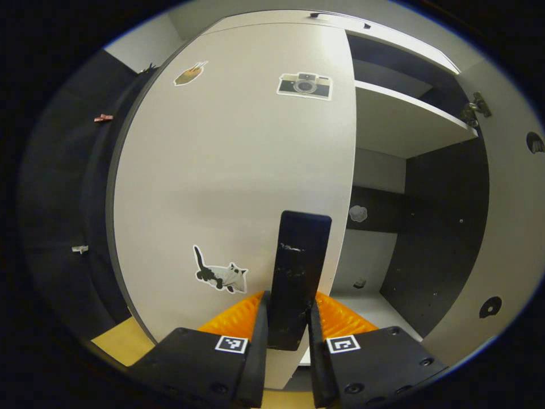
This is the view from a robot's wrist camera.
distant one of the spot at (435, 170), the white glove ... Can't see any white glove.
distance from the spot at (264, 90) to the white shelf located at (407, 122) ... 23.2 cm.
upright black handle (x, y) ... (302, 244)
